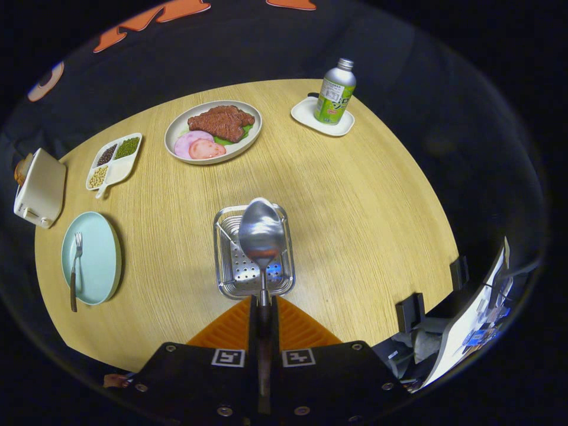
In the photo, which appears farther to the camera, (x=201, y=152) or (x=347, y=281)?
(x=201, y=152)

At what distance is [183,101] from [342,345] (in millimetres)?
656

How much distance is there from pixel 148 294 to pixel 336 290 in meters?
0.306

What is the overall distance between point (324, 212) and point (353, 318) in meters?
0.206

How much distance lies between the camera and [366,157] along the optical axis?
0.369m

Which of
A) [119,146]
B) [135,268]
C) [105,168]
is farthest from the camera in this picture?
[119,146]

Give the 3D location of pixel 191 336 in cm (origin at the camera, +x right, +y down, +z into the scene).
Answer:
(-13.9, 22.2, 21.8)

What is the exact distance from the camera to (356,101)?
1.478ft

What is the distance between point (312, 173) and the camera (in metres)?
0.340

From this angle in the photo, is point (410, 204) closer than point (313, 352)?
No

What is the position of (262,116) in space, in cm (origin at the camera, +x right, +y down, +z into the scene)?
(-4.2, -25.5, 39.2)

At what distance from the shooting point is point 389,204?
33.2 cm

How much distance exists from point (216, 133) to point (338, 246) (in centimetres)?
32.6

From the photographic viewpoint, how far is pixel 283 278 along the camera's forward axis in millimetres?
253

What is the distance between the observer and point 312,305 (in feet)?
0.841

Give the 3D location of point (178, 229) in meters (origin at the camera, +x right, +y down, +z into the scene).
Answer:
(-0.171, 0.031, 0.282)

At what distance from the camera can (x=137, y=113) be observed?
1.320 feet

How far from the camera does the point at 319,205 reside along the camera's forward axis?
12.50 inches

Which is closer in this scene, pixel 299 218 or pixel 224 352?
pixel 224 352

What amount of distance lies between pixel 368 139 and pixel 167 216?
1.501 feet

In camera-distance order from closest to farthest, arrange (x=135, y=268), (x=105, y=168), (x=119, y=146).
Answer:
1. (x=135, y=268)
2. (x=105, y=168)
3. (x=119, y=146)

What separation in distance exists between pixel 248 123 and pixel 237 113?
0.115ft

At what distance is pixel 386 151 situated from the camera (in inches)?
15.08
